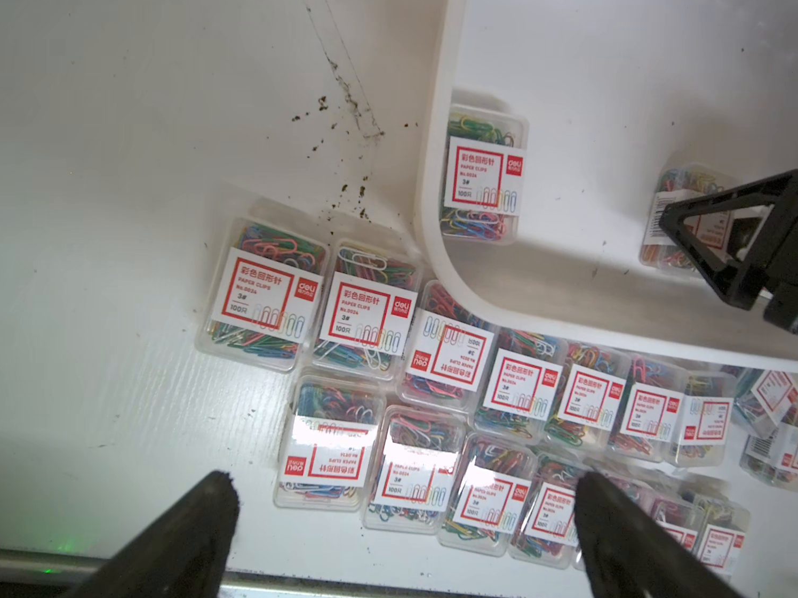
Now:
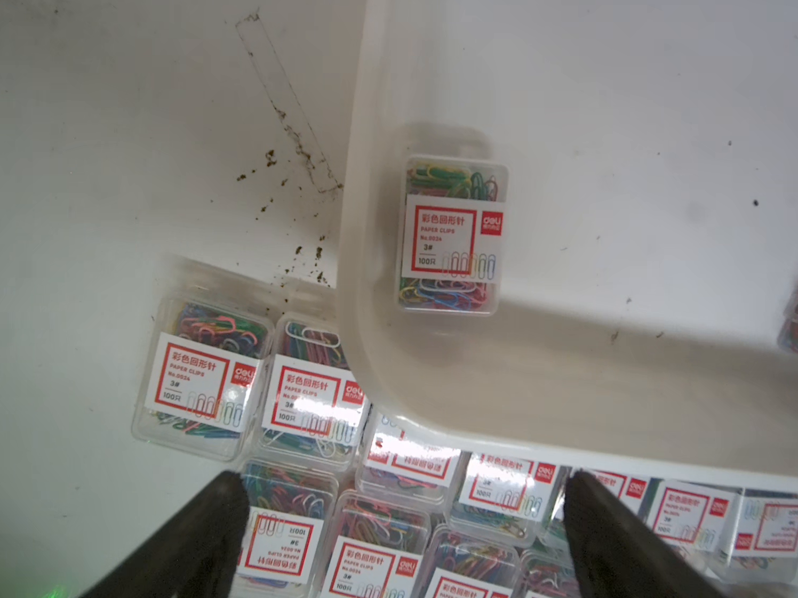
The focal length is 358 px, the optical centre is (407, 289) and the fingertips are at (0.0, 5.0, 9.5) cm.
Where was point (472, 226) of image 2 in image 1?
[500, 166]
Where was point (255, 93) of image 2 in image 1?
[311, 44]
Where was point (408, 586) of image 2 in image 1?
[449, 483]
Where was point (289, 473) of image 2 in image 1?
[339, 388]
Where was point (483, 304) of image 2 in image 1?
[502, 236]
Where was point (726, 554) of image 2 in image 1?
[677, 444]
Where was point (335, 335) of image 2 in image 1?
[381, 260]
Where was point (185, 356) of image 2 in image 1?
[253, 271]
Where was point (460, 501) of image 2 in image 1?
[484, 405]
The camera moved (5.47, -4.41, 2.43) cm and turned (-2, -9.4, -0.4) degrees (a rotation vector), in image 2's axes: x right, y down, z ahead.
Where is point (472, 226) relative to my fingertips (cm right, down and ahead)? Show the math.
In image 1: (500, 166)
Lens distortion: small
Corrected for the turn = (500, 166) rotated by (2, 9.4, 0.4) degrees = (569, 145)
Disparity in x = 569 - 472 = 97 px
Pixels from centre = 569 - 407 = 162 px
Depth = (focal length · move right - pixels from centre · move ahead) / disparity = (358 · 5.47 - 162 · 2.43) / 97 = (1958.26 - 393.66) / 97 = 1564.6 / 97 = 16.1 cm
Right of the camera ≈ 2.9 cm
Down from the camera ≈ -2.7 cm
Offset = (right, down, depth) - fingertips = (2.9, -2.7, 16.1) - (0.0, 5.0, 9.5) = (2.9, -7.7, 6.6) cm
Between the fingers? no
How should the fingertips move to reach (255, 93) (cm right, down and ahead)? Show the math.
In image 1: (311, 44)
Lens distortion: small
Corrected for the turn = (311, 44) rotated by (2, 9.4, 0.4) degrees = (372, 32)
Disparity in x = 372 - 255 = 117 px
Pixels from centre = 372 - 407 = -35 px
Depth = (focal length · move right - pixels from centre · move ahead) / disparity = (358 · 5.47 - (-35) · 2.43) / 117 = (1958.26 - (-85.05)) / 117 = 2043.31 / 117 = 17.5 cm
Right of the camera ≈ -7.4 cm
Down from the camera ≈ -9.0 cm
Offset = (right, down, depth) - fingertips = (-7.4, -9.0, 17.5) - (0.0, 5.0, 9.5) = (-7.4, -14.0, 8.0) cm
Between the fingers? no
